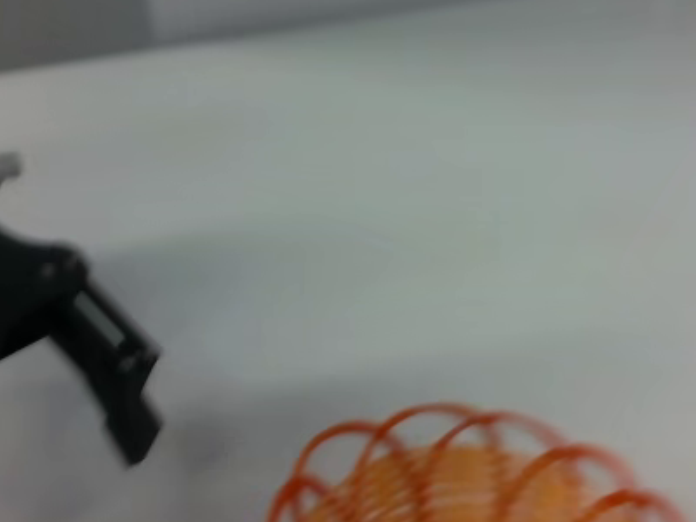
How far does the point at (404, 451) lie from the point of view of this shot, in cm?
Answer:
32.6
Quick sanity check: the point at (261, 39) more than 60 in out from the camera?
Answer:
Nope.
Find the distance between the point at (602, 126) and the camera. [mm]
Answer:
584
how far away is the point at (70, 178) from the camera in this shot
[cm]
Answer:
58.1
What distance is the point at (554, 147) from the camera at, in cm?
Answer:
56.8
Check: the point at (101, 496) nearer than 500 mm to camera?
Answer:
Yep.
